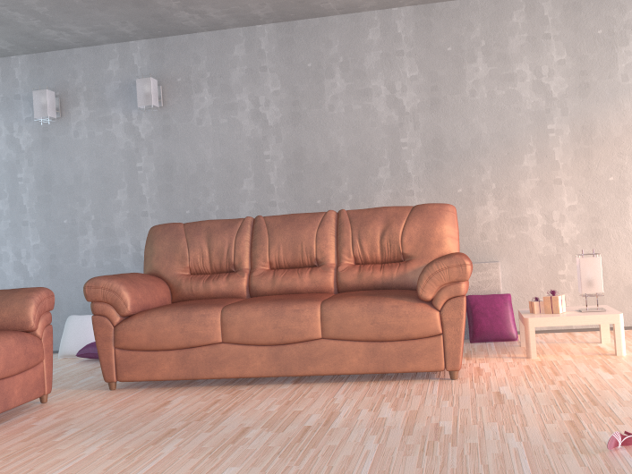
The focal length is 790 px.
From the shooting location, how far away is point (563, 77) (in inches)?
225

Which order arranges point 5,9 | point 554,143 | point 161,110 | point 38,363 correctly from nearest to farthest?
1. point 38,363
2. point 5,9
3. point 554,143
4. point 161,110

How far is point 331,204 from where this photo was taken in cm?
602

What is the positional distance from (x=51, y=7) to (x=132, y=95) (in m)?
1.13

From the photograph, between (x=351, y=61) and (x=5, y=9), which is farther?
(x=351, y=61)

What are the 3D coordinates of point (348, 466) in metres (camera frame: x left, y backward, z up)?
(-0.11, -2.73, -0.78)

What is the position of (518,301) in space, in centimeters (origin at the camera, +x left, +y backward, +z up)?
(-146, -579, -47)

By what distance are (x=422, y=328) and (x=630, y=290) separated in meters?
2.23

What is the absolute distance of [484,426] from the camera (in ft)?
10.4

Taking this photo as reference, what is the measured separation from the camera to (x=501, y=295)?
18.4 ft

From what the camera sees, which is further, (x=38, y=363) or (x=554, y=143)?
(x=554, y=143)

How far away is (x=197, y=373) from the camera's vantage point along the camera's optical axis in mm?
4403

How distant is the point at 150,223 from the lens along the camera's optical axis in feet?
20.6

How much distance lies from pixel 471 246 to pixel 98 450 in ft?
11.3

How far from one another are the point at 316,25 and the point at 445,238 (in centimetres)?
215

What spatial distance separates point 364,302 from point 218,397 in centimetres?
91

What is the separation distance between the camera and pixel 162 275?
5156mm

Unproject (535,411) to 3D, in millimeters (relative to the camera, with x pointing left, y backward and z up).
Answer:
(-917, -3354, -730)

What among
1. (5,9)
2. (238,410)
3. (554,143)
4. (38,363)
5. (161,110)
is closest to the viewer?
(238,410)

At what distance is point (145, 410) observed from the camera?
3902 millimetres

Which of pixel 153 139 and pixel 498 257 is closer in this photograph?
pixel 498 257

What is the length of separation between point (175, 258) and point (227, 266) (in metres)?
0.35

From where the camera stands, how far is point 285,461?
2.83m
